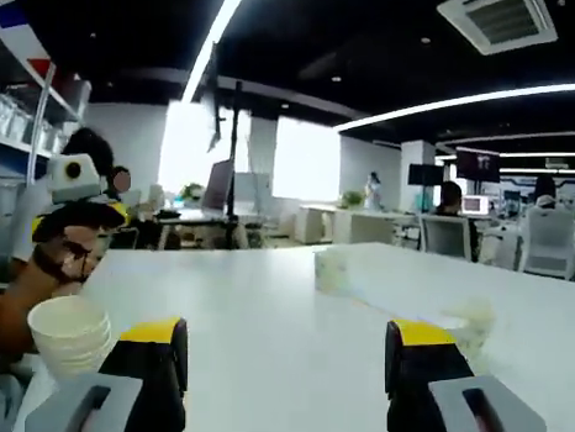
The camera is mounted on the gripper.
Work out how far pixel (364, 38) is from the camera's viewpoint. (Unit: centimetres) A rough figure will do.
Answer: 248 cm
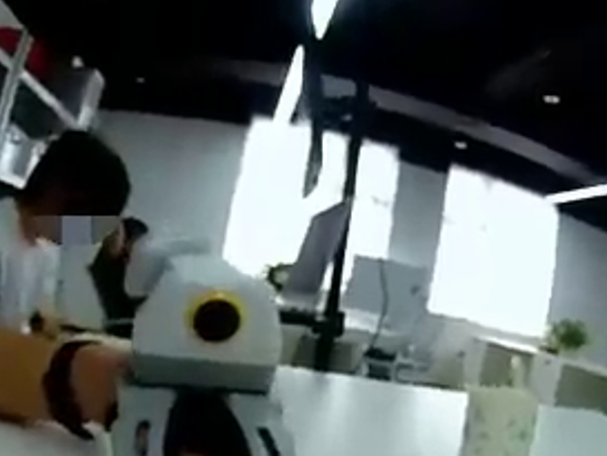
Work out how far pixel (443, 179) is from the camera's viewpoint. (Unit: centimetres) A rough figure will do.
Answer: 526 cm
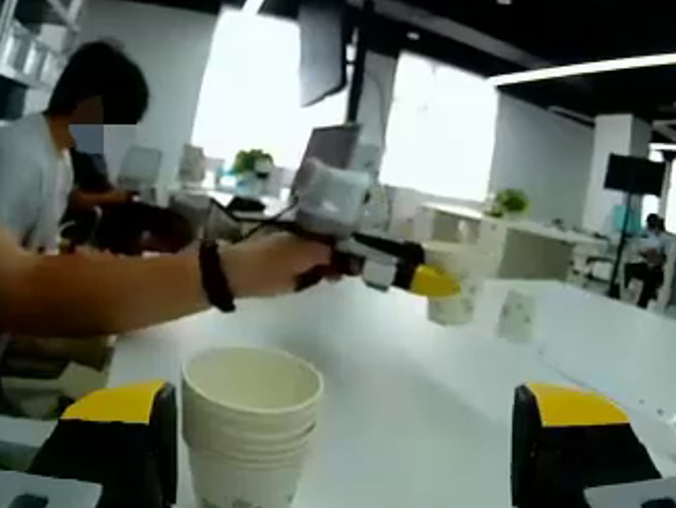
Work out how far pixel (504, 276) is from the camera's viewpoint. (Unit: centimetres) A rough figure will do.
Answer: 401 cm
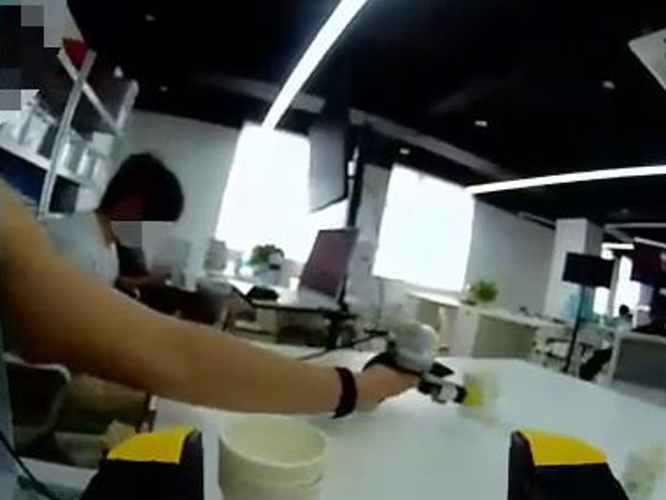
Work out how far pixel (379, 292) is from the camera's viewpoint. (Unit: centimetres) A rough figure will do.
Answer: 562 cm
